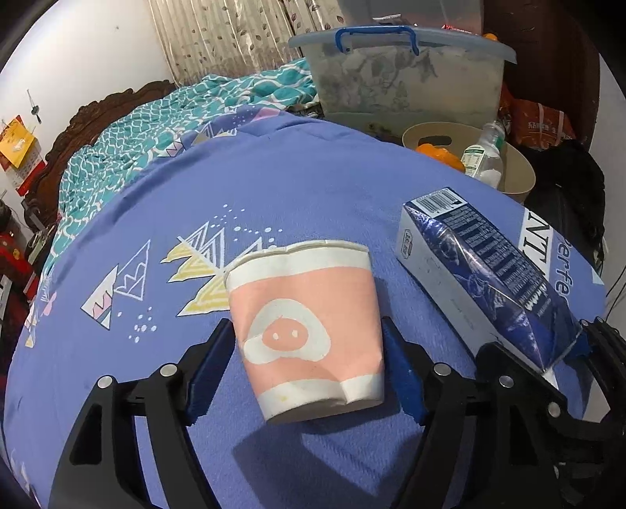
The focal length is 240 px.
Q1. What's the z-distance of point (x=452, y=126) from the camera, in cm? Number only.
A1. 31.8

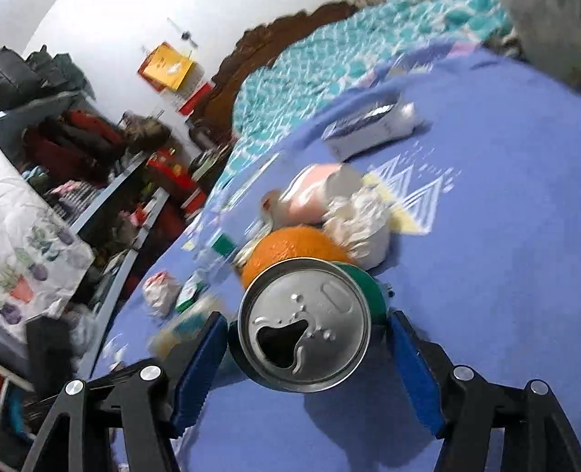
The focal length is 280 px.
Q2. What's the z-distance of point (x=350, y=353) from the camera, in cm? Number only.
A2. 9.9

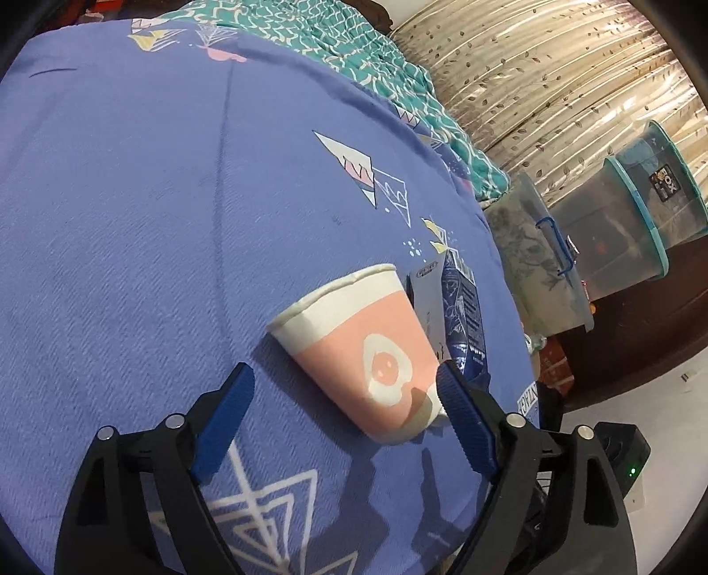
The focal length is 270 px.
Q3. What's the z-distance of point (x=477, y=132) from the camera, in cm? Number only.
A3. 123.1

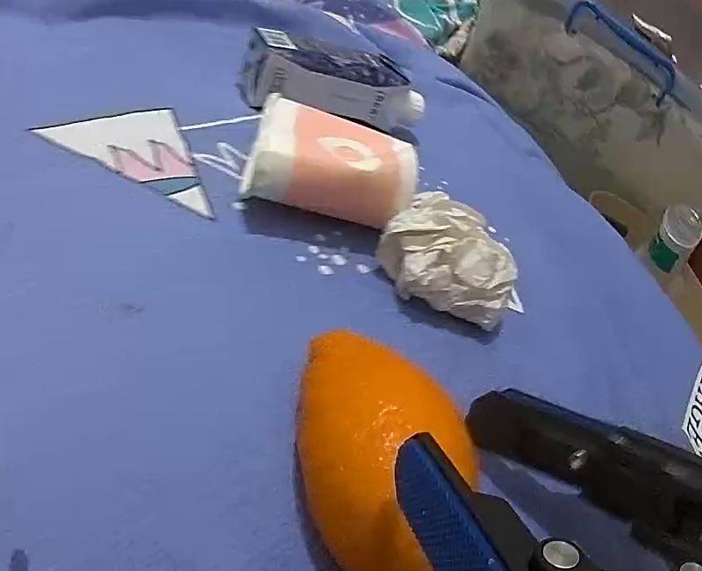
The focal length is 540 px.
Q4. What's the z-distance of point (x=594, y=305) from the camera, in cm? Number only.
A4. 35.7

